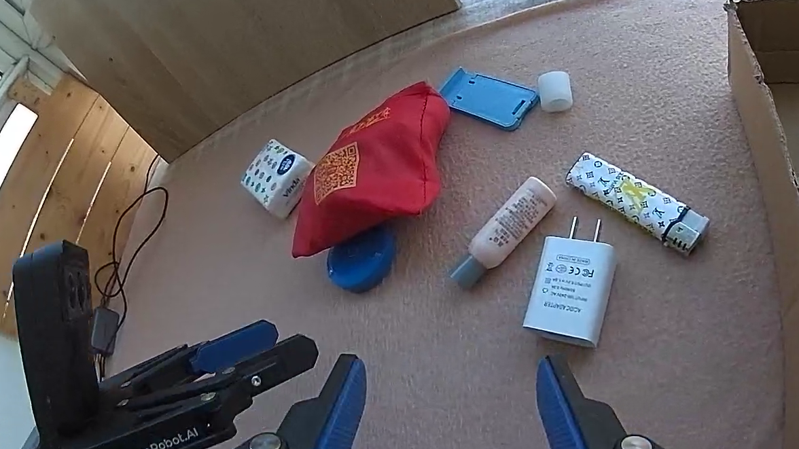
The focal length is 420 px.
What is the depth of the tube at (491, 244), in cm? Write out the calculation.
True size ≈ 7.1 cm
Opposite edges: (457, 283), (545, 185)
Apparent size = sqrt((545 - 457)^2 + (283 - 185)^2) = 132 px
Depth = focal length * true size / apparent size = 420 * 7.1 / 132 = 22.6 cm
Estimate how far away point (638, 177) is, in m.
0.21
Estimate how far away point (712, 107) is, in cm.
20.6
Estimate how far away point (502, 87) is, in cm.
28.3
